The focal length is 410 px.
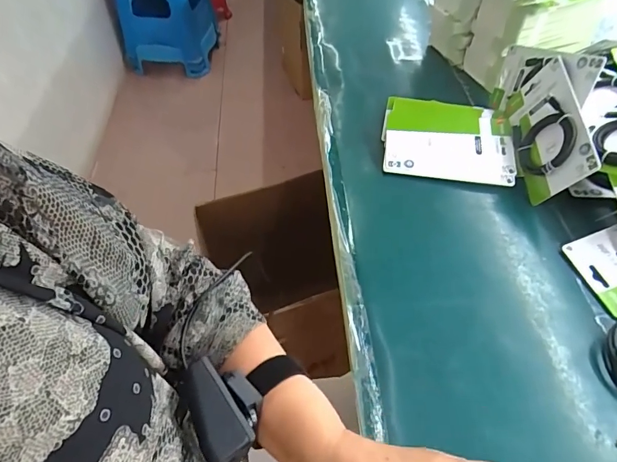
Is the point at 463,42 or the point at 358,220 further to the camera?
the point at 463,42

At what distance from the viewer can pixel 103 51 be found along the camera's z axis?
67.08 inches

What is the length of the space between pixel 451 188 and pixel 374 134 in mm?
152

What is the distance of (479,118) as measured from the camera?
625mm

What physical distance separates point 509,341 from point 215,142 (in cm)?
177.5

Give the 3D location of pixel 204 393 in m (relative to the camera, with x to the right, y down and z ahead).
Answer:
(-0.072, 0.113, 0.287)

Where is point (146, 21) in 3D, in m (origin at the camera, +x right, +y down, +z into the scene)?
(-0.719, -0.927, 1.832)

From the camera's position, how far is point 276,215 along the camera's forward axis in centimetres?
109.0

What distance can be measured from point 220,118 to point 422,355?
183.5 cm

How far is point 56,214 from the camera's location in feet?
0.756

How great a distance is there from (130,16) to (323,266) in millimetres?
1468

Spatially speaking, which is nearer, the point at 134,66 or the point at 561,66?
the point at 561,66

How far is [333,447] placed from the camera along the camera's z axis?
272mm

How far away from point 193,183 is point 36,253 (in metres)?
1.805

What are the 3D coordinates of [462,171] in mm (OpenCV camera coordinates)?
(219, -84, 588)

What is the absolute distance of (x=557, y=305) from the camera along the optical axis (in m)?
0.470

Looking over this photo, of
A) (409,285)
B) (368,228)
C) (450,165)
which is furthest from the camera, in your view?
(450,165)

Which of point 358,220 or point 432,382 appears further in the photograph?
point 358,220

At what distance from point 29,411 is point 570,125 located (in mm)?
603

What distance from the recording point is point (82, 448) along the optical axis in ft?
0.632

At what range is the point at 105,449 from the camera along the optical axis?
0.203 metres

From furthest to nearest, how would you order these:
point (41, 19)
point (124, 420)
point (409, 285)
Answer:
point (41, 19), point (409, 285), point (124, 420)

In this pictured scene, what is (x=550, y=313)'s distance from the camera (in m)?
0.463
